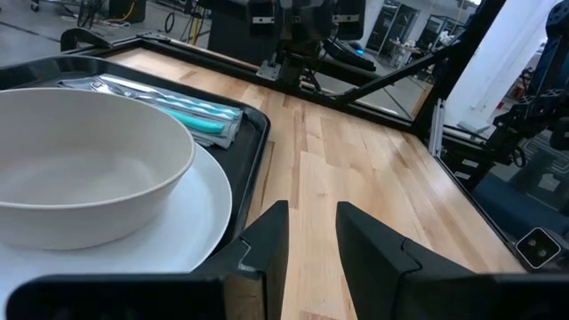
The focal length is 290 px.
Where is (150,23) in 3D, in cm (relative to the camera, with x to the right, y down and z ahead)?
(-164.4, -168.7, 344.1)

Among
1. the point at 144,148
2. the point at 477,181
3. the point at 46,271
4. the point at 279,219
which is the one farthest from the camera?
the point at 477,181

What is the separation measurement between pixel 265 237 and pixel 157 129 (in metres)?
0.25

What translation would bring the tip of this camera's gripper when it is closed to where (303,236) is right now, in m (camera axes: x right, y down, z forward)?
(0.008, 0.060, 0.201)

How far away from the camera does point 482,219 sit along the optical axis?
47.5cm

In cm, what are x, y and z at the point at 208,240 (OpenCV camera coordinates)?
(-6.5, 6.4, 23.7)

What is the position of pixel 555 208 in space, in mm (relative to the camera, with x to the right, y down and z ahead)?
(1362, 229, 1447)

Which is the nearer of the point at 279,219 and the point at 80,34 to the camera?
the point at 279,219

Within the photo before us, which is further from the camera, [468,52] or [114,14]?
[114,14]

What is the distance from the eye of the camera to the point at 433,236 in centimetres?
39.3

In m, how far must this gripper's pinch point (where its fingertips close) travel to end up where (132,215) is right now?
0.15

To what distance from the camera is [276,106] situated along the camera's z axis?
643mm

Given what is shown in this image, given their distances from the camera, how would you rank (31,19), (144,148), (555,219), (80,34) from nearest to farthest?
1. (144,148)
2. (80,34)
3. (555,219)
4. (31,19)

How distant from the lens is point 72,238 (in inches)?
7.51

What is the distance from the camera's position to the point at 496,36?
10.547 ft

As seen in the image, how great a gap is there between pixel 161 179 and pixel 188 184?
0.085 feet

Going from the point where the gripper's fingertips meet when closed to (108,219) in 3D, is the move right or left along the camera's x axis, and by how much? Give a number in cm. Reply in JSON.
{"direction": "left", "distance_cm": 12.9}

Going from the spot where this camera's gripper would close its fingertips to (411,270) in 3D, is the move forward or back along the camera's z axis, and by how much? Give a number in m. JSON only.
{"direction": "back", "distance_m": 0.051}

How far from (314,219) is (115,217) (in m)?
0.21

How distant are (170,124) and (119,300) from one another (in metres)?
0.27

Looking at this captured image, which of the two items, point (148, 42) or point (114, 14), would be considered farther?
point (114, 14)

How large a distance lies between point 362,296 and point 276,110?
56.0cm

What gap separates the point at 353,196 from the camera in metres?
0.42

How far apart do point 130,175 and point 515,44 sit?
417.1cm

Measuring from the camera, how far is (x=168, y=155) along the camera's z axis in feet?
0.91

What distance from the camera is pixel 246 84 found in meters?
0.71

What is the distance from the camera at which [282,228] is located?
8.3 cm
